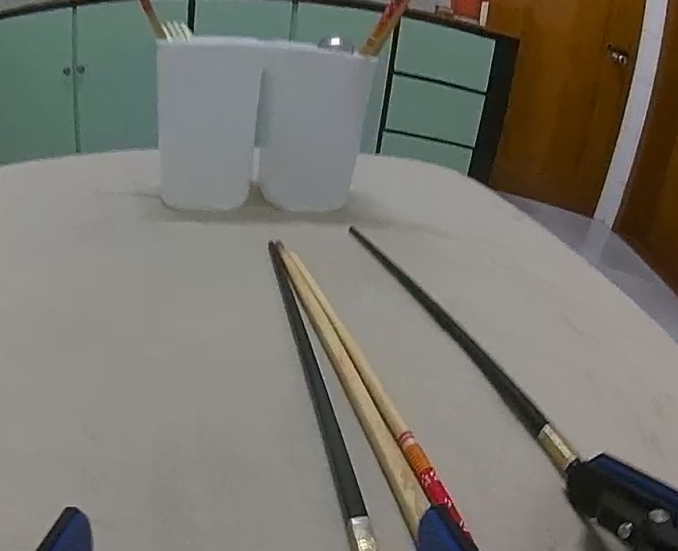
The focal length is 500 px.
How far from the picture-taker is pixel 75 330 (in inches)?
8.03

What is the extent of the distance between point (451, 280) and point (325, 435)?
167 millimetres

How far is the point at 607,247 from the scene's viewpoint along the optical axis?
87.56 inches

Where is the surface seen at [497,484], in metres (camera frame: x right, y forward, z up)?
(0.063, 0.168, -0.076)

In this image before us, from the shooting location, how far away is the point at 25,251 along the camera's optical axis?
263mm

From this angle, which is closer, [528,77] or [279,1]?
[279,1]

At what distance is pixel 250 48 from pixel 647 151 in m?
2.708

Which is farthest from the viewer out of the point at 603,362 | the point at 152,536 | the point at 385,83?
the point at 385,83

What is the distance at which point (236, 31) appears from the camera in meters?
1.633

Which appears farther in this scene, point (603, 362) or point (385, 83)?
point (385, 83)

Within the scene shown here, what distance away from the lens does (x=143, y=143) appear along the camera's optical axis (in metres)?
1.821

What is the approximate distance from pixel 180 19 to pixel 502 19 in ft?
4.885

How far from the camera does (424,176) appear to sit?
0.513 m

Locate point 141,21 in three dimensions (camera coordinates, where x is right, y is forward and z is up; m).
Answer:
(-0.673, 1.574, 0.997)

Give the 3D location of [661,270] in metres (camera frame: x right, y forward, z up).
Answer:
(1.642, 2.115, 0.118)

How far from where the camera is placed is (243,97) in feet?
1.026

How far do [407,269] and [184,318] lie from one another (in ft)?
0.478

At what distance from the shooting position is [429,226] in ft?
1.266

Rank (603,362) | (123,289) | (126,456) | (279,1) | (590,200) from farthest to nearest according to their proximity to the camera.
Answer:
(590,200) → (279,1) → (603,362) → (123,289) → (126,456)

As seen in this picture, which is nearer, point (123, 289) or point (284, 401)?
point (284, 401)

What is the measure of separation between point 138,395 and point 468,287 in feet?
0.688

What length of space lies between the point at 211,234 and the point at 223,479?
19.1cm

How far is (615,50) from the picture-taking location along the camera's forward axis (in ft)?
7.043
